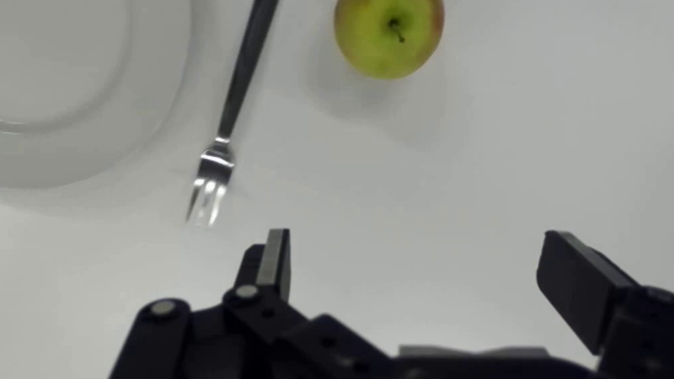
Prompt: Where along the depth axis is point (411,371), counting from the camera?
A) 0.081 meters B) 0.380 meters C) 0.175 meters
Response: A

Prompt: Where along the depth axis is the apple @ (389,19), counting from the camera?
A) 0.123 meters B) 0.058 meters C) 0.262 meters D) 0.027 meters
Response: C

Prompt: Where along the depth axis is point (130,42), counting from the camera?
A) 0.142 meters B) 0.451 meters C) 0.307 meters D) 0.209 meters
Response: C

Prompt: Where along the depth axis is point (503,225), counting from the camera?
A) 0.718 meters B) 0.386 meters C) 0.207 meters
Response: B

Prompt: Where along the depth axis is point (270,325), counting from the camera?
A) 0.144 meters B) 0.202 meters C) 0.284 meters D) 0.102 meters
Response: D

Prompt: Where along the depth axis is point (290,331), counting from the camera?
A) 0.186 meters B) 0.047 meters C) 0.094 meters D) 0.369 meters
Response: C

